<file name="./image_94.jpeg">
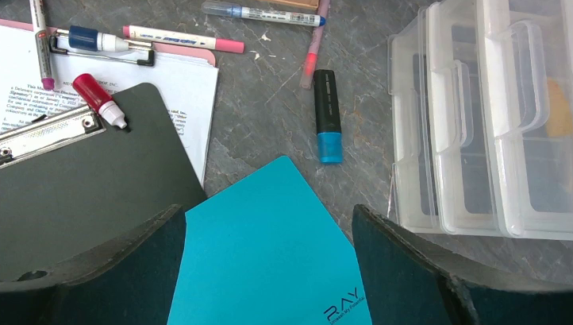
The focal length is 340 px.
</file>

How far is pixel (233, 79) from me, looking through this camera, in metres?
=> 0.369 meters
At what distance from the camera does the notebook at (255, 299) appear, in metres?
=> 0.304 meters
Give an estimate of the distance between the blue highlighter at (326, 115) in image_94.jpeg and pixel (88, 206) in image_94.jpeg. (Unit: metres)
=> 0.252 meters
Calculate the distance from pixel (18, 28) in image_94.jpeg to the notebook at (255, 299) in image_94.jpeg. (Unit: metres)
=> 0.341 meters
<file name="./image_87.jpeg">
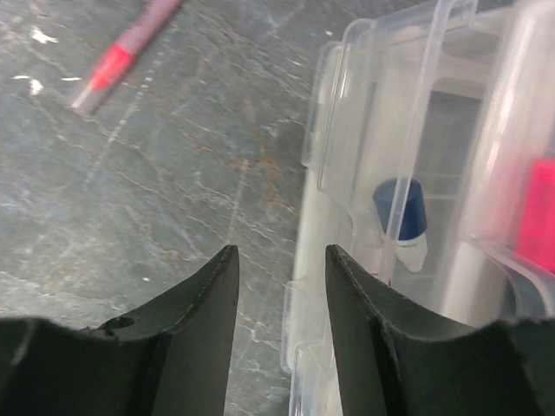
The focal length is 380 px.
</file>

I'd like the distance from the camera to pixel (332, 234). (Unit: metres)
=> 0.261 meters
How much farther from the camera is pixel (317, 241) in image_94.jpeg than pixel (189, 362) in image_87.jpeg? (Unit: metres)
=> 0.261 meters
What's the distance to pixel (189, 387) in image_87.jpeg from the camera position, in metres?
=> 0.072 meters
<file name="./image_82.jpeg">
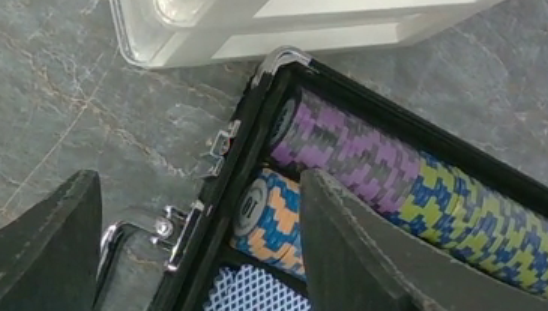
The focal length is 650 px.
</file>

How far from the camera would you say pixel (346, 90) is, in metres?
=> 0.318 meters
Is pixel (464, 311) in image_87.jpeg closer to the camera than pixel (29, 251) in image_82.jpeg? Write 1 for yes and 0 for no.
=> 0
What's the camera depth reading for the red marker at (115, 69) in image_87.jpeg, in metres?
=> 0.193 meters
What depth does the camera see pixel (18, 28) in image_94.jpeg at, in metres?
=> 0.320 meters
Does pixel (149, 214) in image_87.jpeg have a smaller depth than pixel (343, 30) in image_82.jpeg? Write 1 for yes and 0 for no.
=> 1
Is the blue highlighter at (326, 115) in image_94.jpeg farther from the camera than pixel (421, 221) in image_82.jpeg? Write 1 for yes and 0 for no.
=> 1
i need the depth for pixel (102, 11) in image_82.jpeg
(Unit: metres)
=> 0.317 meters
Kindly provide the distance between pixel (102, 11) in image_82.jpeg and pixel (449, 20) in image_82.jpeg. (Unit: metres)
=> 0.174 meters
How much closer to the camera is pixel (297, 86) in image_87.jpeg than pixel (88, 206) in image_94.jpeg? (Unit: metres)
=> 0.075 meters
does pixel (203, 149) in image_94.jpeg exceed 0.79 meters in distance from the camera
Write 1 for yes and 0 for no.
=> 0
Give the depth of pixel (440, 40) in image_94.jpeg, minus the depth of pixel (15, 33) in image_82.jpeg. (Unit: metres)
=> 0.050 meters
